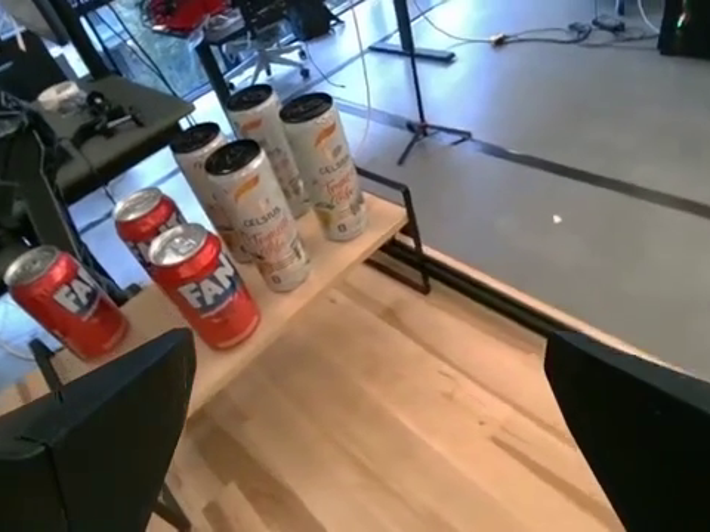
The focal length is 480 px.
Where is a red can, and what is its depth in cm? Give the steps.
Location: (56, 293)
Edges: (20, 255), (113, 348)
Size in the image = sqrt((113 - 20)**2 + (348 - 255)**2) = 132 px
True size ~ 13.1 cm
Distance from the camera = focal length * true size / size in the image = 480 * 13.1 / 132 = 47.6 cm
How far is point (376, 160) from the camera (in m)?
2.51
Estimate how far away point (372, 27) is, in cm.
383.0
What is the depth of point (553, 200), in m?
1.96
